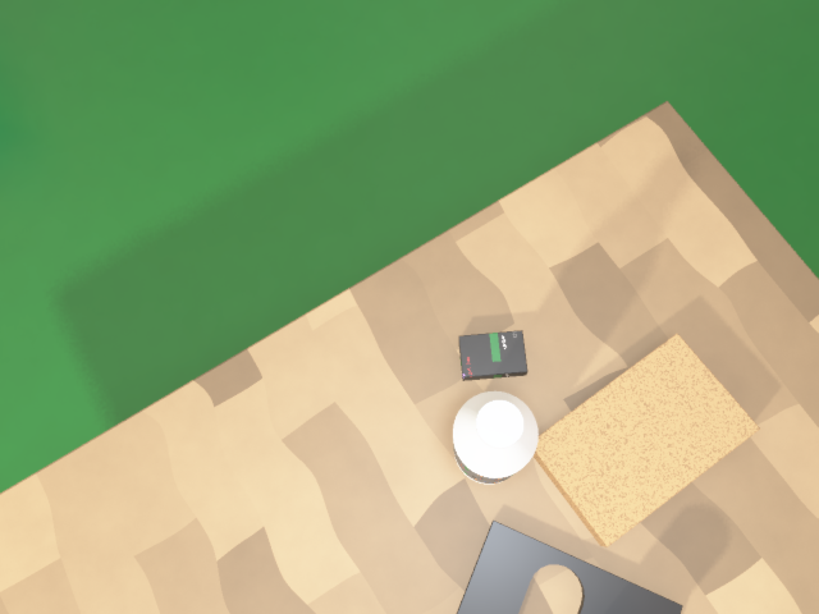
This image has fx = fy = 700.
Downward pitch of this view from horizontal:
73°
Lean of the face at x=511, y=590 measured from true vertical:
90°
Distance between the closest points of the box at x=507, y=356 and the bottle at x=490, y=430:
3.2 centimeters
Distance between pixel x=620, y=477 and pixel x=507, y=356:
13.8 centimeters
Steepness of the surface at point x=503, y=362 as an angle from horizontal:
0°
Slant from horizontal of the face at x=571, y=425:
0°
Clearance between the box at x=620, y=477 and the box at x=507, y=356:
4.9 centimeters
